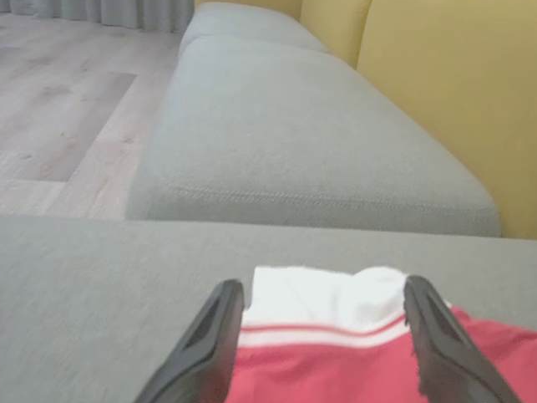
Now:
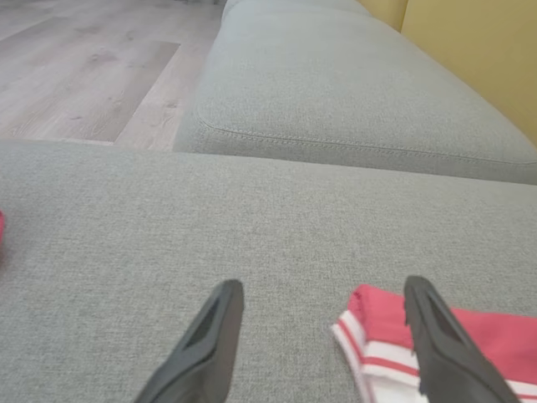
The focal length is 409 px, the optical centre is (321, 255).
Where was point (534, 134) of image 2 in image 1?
[485, 176]
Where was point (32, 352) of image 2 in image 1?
out of view
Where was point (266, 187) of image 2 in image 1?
[222, 267]
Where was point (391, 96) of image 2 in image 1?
[347, 146]
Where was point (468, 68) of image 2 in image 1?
[421, 108]
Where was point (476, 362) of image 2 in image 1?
on the gripper
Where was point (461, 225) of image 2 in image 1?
hidden
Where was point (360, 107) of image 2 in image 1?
[317, 159]
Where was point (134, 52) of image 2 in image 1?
[89, 84]
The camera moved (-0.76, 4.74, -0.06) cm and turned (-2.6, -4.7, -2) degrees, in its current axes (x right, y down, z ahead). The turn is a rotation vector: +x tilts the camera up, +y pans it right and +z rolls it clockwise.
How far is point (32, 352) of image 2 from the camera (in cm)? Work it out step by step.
In image 1: out of view, so can't triangulate
Depth by eye ≈ 18.2 cm
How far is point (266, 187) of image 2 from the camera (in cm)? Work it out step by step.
In image 1: (222, 267)
Lens distortion: small
Corrected for the turn = (222, 267) rotated by (2.6, 4.7, 2) degrees = (257, 246)
Shift in y = 246 − 187 = 59 px
Pixels from centre = 246 − 255 = -9 px
Depth = (focal length × move down − pixels from centre × move ahead) ÷ shift = (409 × 4.74 − (-9) × (-0.06)) ÷ 59 = (1938.66 − 0.54) ÷ 59 = 1938.12 ÷ 59 = 32.8 cm
